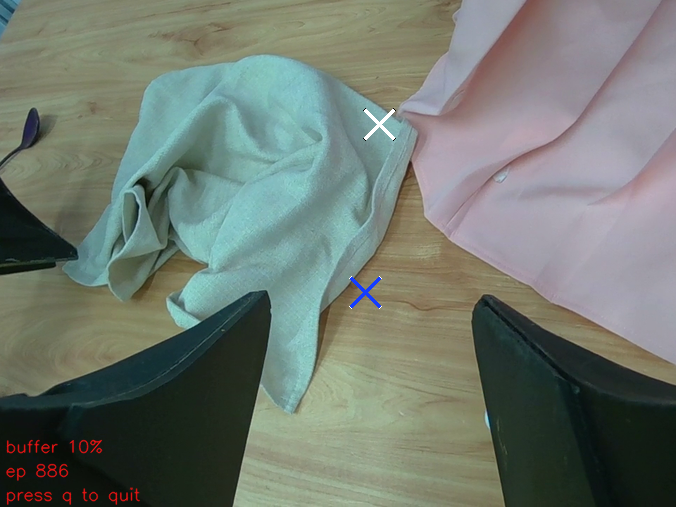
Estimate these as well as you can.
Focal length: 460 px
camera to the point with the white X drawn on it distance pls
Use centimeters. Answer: around 40.3 centimetres
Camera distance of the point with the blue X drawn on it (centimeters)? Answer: around 36.0 centimetres
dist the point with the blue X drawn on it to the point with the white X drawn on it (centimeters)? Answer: around 15.3 centimetres
